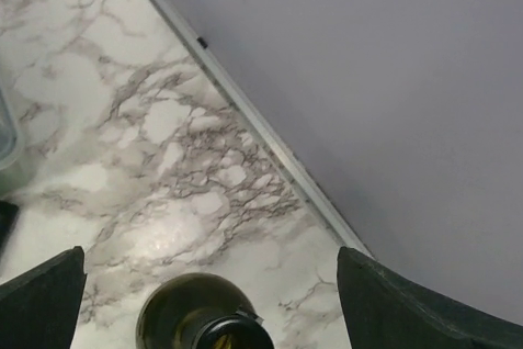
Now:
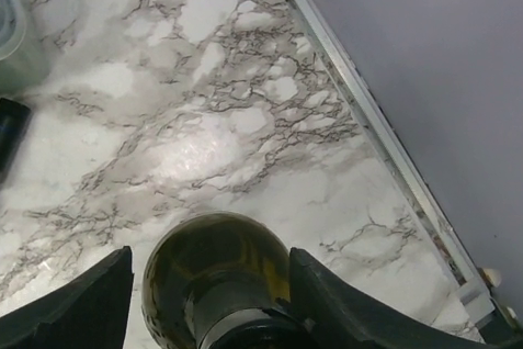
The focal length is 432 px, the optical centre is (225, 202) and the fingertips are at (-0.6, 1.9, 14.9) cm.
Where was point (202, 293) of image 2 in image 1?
[183, 328]
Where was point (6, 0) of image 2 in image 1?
[8, 122]
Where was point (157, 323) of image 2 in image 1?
out of view
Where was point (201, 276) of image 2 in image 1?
[181, 318]
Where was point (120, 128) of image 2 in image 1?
[97, 218]
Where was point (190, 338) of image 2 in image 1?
out of view
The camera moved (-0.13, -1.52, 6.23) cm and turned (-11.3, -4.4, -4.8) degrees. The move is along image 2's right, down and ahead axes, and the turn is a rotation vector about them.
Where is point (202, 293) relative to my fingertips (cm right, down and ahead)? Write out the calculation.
Match in image 1: (183, 328)
Lens distortion: small
With the camera's turn undone = (183, 328) rotated by (11.3, 4.4, 4.8) degrees = (211, 237)
Disparity in y = 237 − 293 = -56 px
Pixels from centre = 237 − 202 = 35 px
Depth = (focal length × move down − pixels from centre × move ahead) / disparity = (432 × (-1.52) − 35 × 6.23) / (-56) = (-656.64 − 218.05) / (-56) = -874.69 / (-56) = 15.6 cm
Right of the camera = (x − centre x) × depth / focal length = (202 − 225) × 15.6 / 432 = -0.8 cm
Down from the camera = (y − centre y) × depth / focal length = (293 − 202) × 15.6 / 432 = 3.3 cm
Offset = (right, down, depth) − fingertips = (-0.8, 3.3, 15.6) − (-0.6, 1.9, 14.9) = (-0.2, 1.4, 0.7) cm
Between the fingers? maybe
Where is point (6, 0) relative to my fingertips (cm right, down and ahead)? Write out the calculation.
Match in image 1: (8, 122)
Lens distortion: small
With the camera's turn undone = (8, 122) rotated by (11.3, 4.4, 4.8) degrees = (47, 16)
Disparity in x = 47 − 6 = 41 px
Pixels from centre = 47 − 225 = -178 px
Depth = (focal length × move right − pixels from centre × move ahead) / disparity = (432 × (-0.13) − (-178) × 6.23) / 41 = (-56.16 − (-1108.94)) / 41 = 1052.78 / 41 = 25.7 cm
Right of the camera ≈ -13.4 cm
Down from the camera ≈ -12.2 cm
Offset = (right, down, depth) − fingertips = (-13.4, -12.2, 25.7) − (-0.6, 1.9, 14.9) = (-12.8, -14.1, 10.8) cm
Between the fingers? no
